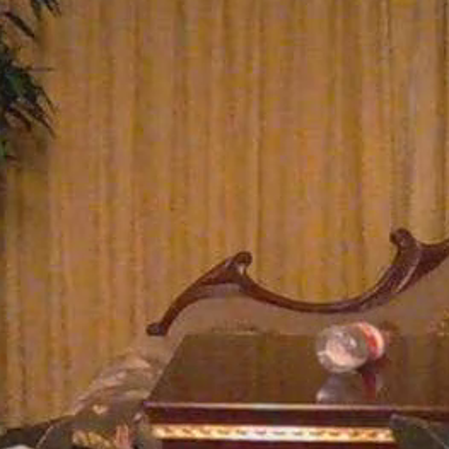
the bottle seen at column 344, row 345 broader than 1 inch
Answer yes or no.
yes
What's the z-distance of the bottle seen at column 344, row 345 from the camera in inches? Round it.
37 inches
